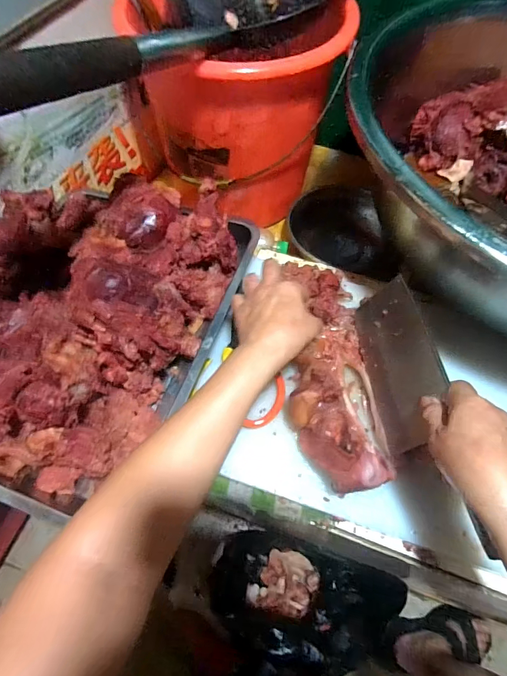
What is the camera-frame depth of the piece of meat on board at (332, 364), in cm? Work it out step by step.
Edges: (292, 262), (354, 492)
Actual size across the view ≈ 29.3 cm
Size in the image = sqrt((354 - 292)^2 + (492 - 262)^2) = 238 px
Focal length ≈ 360 px
Distance = focal length * actual size / size in the image = 360 * 29.3 / 238 = 44.3 cm
